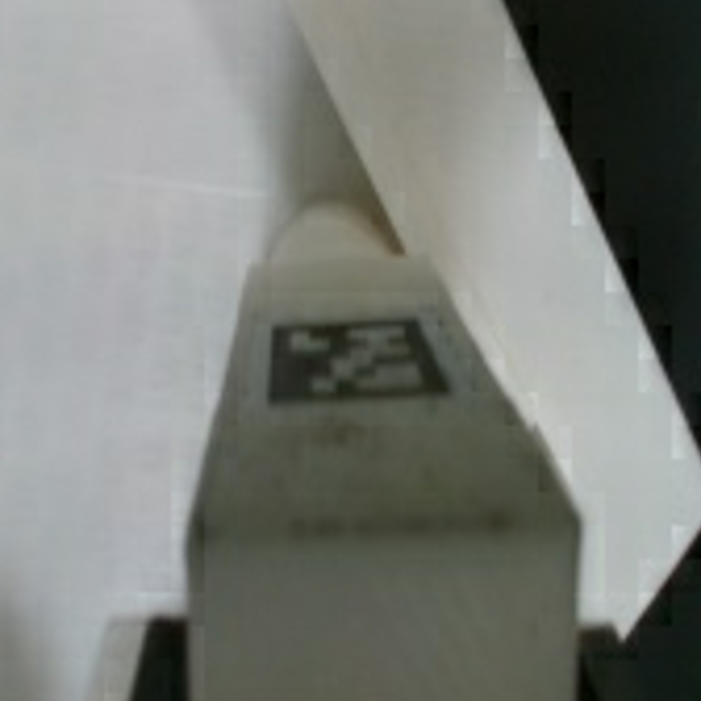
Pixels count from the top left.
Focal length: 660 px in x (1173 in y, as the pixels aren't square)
Input: Tell me the distance from the viewpoint to the surface at column 160, row 423. Tell me briefly.
Output: About 0.140 m from the camera.
Input: Tell me the distance from the viewpoint to the surface at column 56, row 423. Tell me briefly.
Output: About 0.138 m from the camera.
Input: Tell me the distance from the viewpoint to the surface at column 81, row 607. Tell me briefly.
Output: About 0.145 m from the camera.
Input: Tell me the distance from the viewpoint to the surface at column 582, row 264. Tell me briefly.
Output: About 0.116 m from the camera.
Input: Tell me the distance from the viewpoint to the surface at column 690, row 160. Tell me briefly.
Output: About 0.143 m from the camera.
